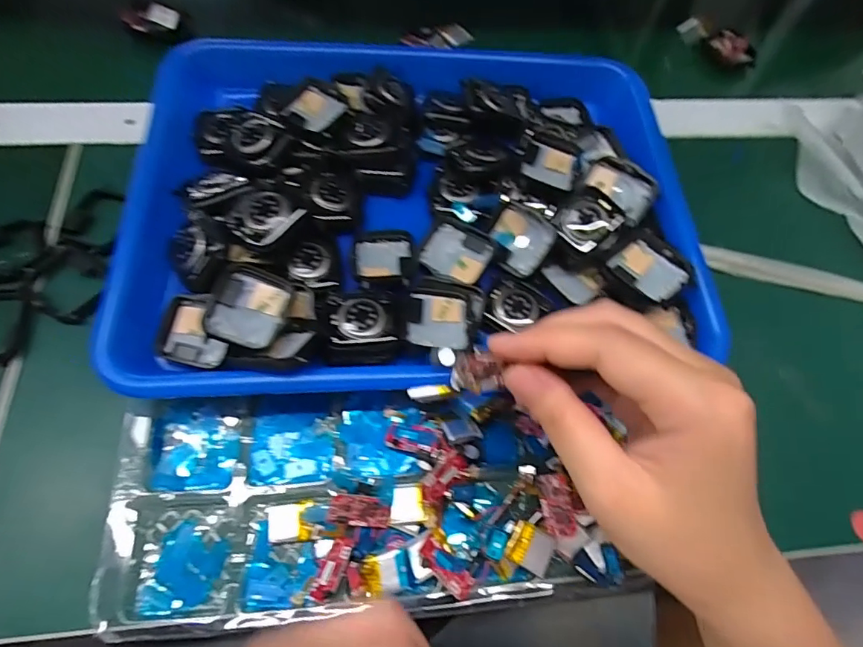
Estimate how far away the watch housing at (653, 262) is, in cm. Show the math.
Edge pixels: (619, 244), (675, 296)
Physical size ≈ 4.3 cm
Apparent size = √((675 − 619)² + (296 − 244)²) = 76 px
Focal length ≈ 480 px
Depth = focal length × physical size ÷ apparent size = 480 × 4.3 ÷ 76 = 27.2 cm
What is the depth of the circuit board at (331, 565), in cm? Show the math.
Edge pixels: (344, 536), (320, 602)
Physical size ≈ 3.2 cm
Apparent size = √((344 − 320)² + (602 − 536)²) = 70 px
Depth = focal length × physical size ÷ apparent size = 480 × 3.2 ÷ 70 = 21.9 cm
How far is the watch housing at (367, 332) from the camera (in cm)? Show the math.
Edge pixels: (323, 328), (400, 328)
Physical size ≈ 4.1 cm
Apparent size = 400 − 323 = 77 px
Depth = focal length × physical size ÷ apparent size = 480 × 4.1 ÷ 77 = 25.6 cm
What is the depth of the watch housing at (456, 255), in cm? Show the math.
Edge pixels: (426, 239), (485, 269)
Physical size ≈ 4.0 cm
Apparent size = √((485 − 426)² + (269 − 239)²) = 66 px
Depth = focal length × physical size ÷ apparent size = 480 × 4.0 ÷ 66 = 29.1 cm
